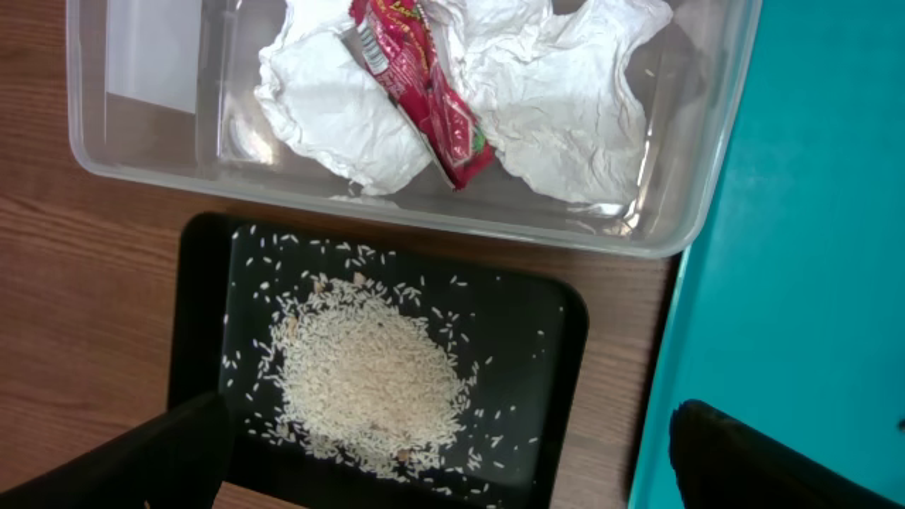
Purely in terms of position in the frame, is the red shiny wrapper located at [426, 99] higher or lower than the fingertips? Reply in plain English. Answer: The red shiny wrapper located at [426, 99] is higher in the frame.
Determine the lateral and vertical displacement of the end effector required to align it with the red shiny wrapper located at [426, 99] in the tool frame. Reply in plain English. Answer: Depth aside, aligning with the red shiny wrapper located at [426, 99] needs a move of 1.6 cm to the left and 3.6 cm up.
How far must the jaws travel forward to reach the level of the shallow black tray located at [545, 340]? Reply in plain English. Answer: The forward offset of the shallow black tray located at [545, 340] from the gripper's fingertips along the gripper's axis is 17.6 cm.
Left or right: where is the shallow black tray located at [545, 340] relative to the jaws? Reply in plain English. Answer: The shallow black tray located at [545, 340] lies to the gripper's right.
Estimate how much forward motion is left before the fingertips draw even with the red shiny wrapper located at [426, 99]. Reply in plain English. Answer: Measured along the approach axis, the fingertips are short of the red shiny wrapper located at [426, 99] by 20.8 cm.
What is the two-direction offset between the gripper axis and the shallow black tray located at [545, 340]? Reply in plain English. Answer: To line the gripper up with the shallow black tray located at [545, 340] in its own frame, it should move 6.0 cm to the right and 11.0 cm down.
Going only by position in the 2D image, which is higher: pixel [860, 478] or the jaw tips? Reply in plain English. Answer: In the 2D image, the jaw tips appear higher than pixel [860, 478].
